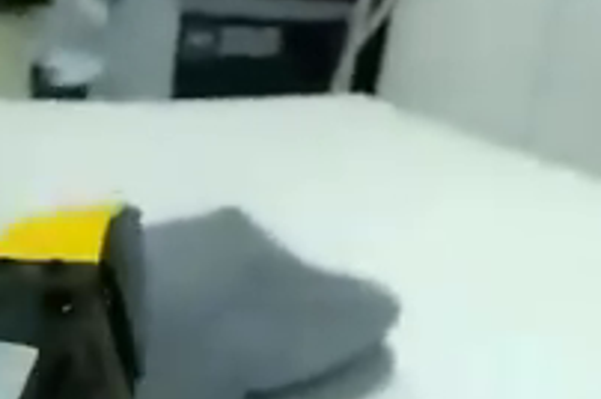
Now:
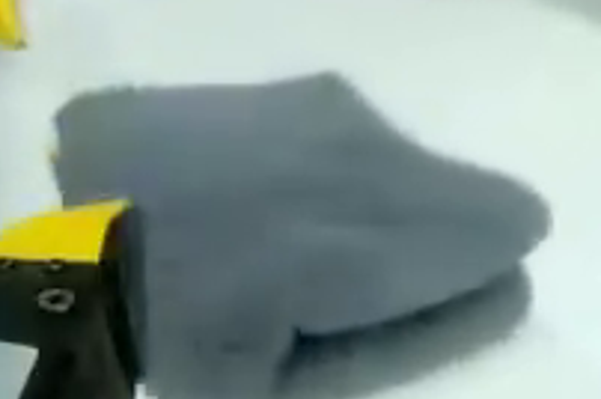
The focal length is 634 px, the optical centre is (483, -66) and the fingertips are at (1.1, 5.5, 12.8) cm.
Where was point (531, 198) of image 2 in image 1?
[384, 290]
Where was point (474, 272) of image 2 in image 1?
[349, 344]
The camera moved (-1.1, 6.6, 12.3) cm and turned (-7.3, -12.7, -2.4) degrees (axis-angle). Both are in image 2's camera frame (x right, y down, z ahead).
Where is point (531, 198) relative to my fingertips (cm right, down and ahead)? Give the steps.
Match in image 1: (384, 290)
Lens distortion: too large to triangulate
Depth by eye: about 26.3 cm
Right of the camera: about 2.1 cm
Down from the camera: about 11.7 cm
From the fingertips = (right, down, depth) - fingertips = (2.1, 11.7, 26.3) - (1.1, 5.5, 12.8) = (1.0, 6.2, 13.5) cm
Between the fingers? no
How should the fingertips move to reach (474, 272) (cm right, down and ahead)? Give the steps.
Match in image 1: (349, 344)
Lens distortion: too large to triangulate
Depth by eye: about 22.1 cm
Right of the camera: about -0.4 cm
Down from the camera: about 13.1 cm
From the fingertips = (right, down, depth) - fingertips = (-0.4, 13.1, 22.1) - (1.1, 5.5, 12.8) = (-1.5, 7.6, 9.3) cm
Between the fingers? no
